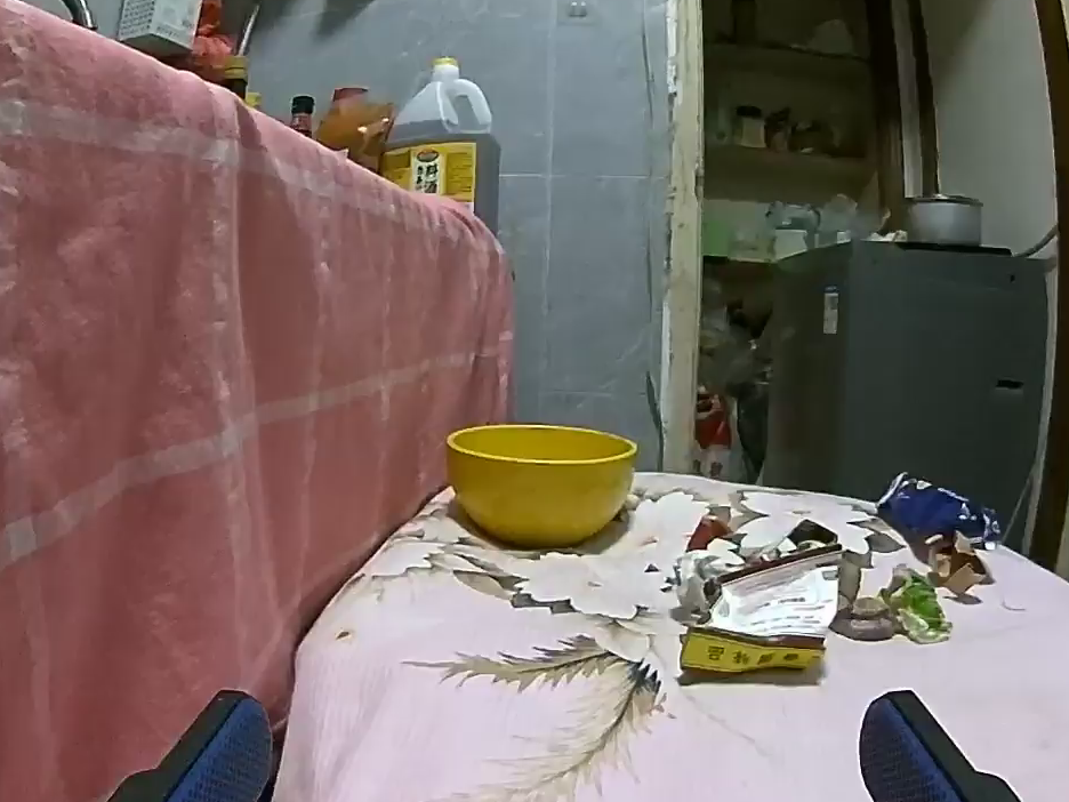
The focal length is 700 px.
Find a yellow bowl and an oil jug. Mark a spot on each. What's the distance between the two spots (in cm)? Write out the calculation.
Yellow bowl: at (541, 480), depth ≈ 45.2 cm
Oil jug: at (447, 144), depth ≈ 72.8 cm
Difference in the image plane ≈ 41.1 cm
Depth difference = 72.8 − 45.2 = 27.6 cm
Distance = √(difference in the image plane² + depth difference²) = √(41.1² + 27.6²) = 49.5 cm
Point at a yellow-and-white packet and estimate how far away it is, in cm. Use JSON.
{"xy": [764, 624], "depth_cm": 28.2}
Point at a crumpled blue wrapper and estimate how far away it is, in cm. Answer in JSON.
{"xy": [938, 511], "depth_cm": 43.5}
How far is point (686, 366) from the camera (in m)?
0.930
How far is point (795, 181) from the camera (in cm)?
203.3
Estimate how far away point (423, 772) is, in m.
0.227
